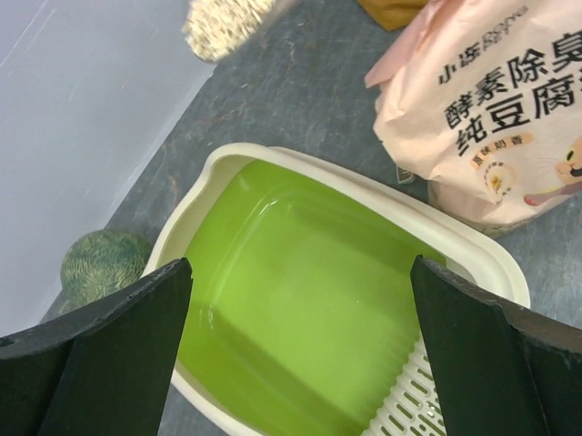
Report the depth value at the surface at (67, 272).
About 0.493 m.
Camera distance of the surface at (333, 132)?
About 0.534 m.
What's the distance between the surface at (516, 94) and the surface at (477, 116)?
About 0.029 m.
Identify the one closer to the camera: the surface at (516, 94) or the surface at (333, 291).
The surface at (516, 94).
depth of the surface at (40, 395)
About 0.065 m.
